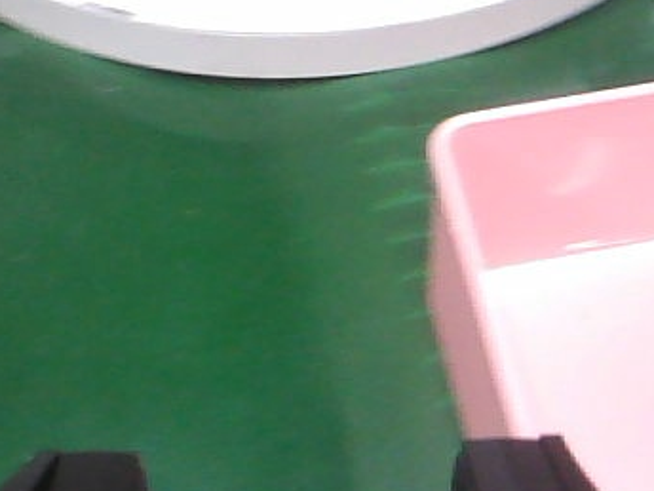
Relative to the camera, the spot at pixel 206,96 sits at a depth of 47.7 cm.
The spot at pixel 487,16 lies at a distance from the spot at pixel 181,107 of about 15.9 cm.
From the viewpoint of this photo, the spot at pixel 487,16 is 47.0 cm away.
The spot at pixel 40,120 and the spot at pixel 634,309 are 29.6 cm apart.
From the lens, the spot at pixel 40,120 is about 47.0 cm away.
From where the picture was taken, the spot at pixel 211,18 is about 45.8 cm away.
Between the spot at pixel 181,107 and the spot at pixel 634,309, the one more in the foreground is the spot at pixel 634,309.
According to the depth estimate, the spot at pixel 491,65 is 48.8 cm from the camera.
